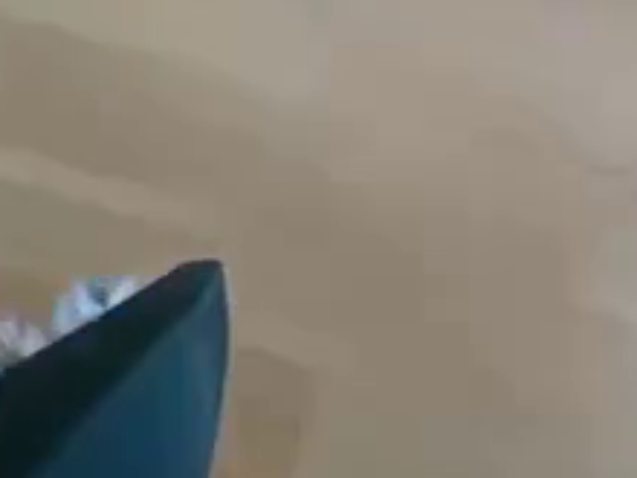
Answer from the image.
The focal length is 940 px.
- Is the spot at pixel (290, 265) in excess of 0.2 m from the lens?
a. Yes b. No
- a.
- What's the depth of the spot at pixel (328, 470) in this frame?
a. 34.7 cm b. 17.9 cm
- a.
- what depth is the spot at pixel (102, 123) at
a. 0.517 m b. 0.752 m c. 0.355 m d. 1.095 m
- c.
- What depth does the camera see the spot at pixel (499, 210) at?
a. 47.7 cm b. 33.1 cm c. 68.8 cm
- b.
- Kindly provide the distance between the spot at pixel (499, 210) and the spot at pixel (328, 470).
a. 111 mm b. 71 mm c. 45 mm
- a.
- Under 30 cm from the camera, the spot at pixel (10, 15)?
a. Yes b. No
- b.
